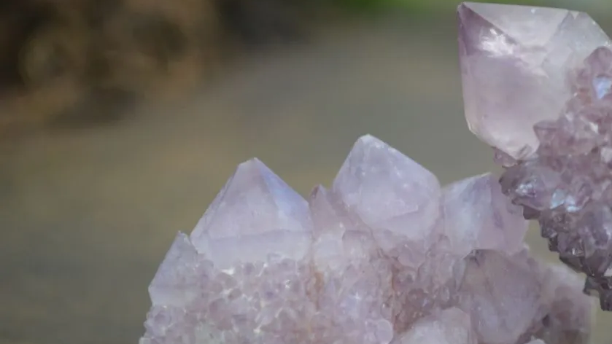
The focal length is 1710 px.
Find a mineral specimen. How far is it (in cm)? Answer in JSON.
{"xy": [362, 308], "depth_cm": 23.8}
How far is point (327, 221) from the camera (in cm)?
24.6
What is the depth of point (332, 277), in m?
0.24
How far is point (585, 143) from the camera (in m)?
0.23
